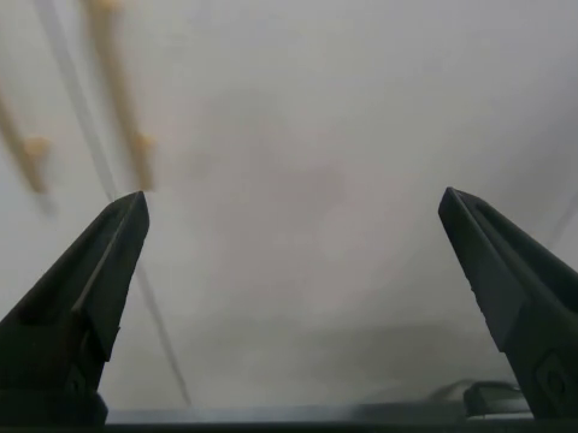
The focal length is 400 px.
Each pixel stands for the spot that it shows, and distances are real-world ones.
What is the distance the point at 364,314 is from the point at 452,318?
0.341ft

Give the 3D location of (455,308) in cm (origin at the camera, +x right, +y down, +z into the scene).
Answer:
(18.0, 10.0, 43.1)

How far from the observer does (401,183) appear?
0.300 metres

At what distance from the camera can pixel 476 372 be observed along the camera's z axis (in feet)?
1.819

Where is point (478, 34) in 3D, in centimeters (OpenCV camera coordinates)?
(10.8, -10.5, 22.8)

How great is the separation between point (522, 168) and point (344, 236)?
0.467ft

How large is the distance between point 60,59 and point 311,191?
183 millimetres

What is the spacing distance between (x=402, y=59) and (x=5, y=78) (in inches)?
9.21

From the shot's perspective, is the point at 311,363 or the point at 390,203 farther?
the point at 311,363

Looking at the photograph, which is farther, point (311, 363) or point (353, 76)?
point (311, 363)

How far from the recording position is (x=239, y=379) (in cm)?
51.4

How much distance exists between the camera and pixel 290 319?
1.374 feet

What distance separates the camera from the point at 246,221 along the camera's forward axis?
1.030ft

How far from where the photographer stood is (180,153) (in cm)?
26.4

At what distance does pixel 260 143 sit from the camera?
0.264 metres

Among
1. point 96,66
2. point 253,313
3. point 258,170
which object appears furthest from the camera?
point 253,313

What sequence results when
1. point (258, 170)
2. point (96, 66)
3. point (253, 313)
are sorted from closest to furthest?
point (96, 66), point (258, 170), point (253, 313)

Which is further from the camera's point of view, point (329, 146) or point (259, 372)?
point (259, 372)

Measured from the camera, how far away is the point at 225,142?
261 millimetres

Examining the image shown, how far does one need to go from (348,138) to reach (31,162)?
218 mm

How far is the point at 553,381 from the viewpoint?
0.267 ft

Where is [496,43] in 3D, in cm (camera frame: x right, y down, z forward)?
(12.1, -10.1, 23.3)

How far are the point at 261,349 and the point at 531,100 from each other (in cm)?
36.1
